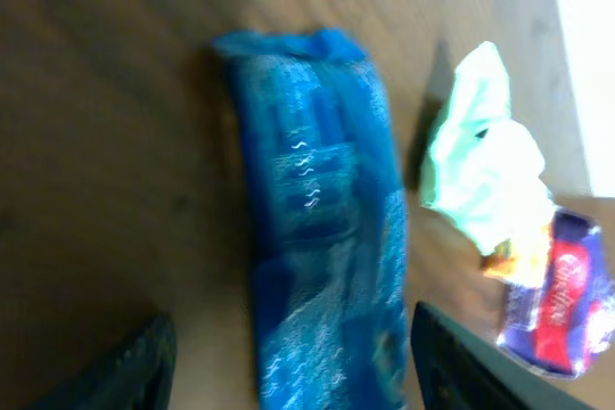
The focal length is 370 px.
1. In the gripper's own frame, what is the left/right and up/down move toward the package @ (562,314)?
Right by 21.6 cm / down by 12.5 cm
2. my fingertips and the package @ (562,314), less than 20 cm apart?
No
